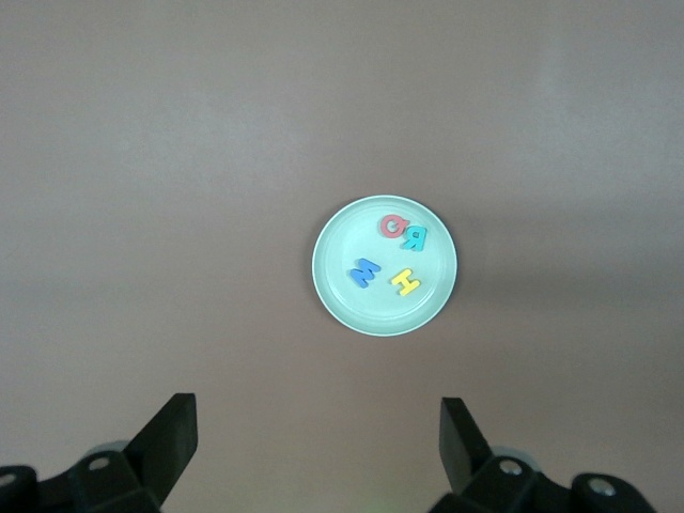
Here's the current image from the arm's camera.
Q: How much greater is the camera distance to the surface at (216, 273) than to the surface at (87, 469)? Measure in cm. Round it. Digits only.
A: 51
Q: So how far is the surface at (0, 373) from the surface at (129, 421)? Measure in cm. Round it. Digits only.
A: 22
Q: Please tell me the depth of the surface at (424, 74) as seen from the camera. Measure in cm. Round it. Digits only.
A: 55
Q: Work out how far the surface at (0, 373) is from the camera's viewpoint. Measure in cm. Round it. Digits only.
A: 65
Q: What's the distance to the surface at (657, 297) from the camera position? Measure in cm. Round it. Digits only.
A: 59
